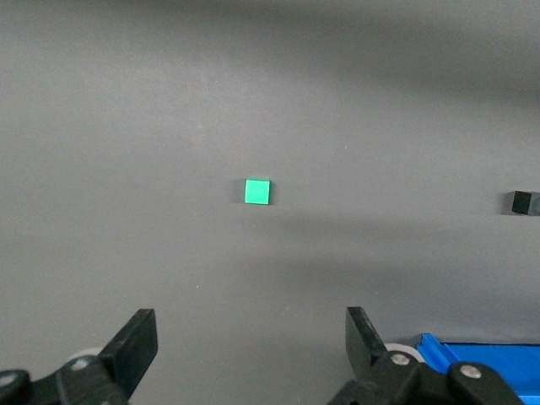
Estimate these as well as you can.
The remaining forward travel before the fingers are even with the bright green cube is 343 mm.
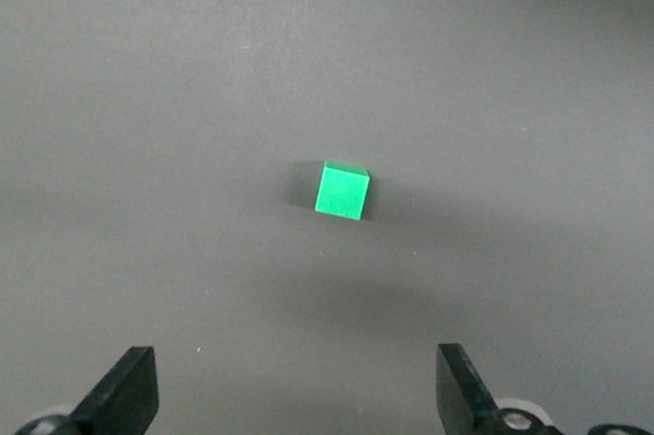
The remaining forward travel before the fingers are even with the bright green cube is 210 mm.
